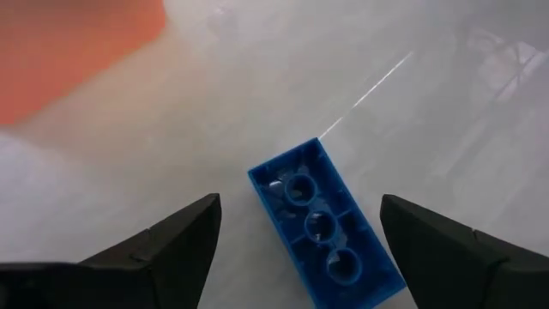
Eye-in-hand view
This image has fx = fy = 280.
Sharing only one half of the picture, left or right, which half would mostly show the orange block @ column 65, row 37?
Left.

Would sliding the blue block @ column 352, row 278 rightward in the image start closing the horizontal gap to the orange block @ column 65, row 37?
No.

